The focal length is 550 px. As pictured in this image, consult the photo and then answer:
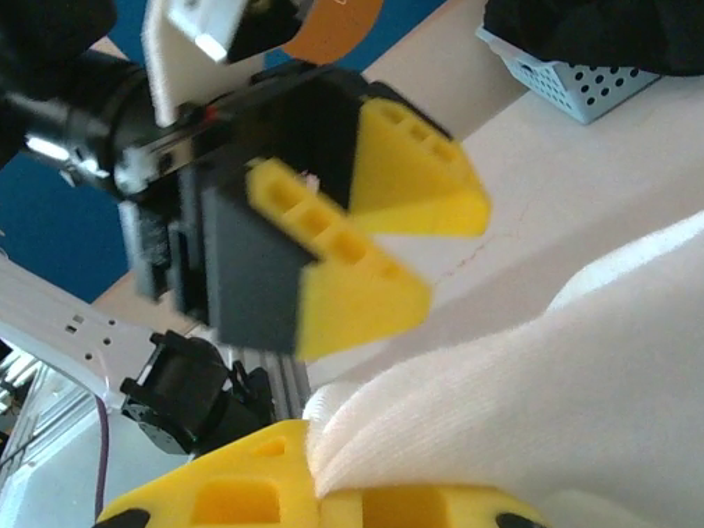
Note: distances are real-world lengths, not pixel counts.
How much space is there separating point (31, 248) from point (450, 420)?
76.4 cm

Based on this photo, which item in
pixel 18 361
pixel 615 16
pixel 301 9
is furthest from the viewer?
pixel 18 361

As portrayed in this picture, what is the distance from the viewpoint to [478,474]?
7.3 cm

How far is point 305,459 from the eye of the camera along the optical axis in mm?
76

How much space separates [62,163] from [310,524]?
0.665 ft

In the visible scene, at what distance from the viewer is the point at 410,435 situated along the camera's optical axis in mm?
71

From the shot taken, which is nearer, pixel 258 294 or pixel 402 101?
pixel 258 294

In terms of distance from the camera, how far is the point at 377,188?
21.7 centimetres

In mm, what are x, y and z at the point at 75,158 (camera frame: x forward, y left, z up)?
(205, 107, 41)

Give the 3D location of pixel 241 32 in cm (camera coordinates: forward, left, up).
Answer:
(15.6, 3.2, 6.7)

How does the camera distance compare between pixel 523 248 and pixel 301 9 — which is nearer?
pixel 301 9

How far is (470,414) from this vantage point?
0.239ft

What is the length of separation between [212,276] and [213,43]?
0.220 ft

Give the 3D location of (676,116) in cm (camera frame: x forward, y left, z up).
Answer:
(49.3, -28.4, 13.0)

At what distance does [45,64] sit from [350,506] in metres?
0.193

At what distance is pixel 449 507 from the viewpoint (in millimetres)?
67

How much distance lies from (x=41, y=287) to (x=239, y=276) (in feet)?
1.189

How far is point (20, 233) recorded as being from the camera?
26.93 inches

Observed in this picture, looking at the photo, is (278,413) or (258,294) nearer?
(258,294)

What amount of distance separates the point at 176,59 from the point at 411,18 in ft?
1.891

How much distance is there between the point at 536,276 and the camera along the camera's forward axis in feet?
1.535

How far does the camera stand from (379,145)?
0.208m

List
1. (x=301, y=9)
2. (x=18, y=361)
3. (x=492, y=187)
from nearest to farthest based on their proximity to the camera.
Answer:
(x=301, y=9) → (x=492, y=187) → (x=18, y=361)
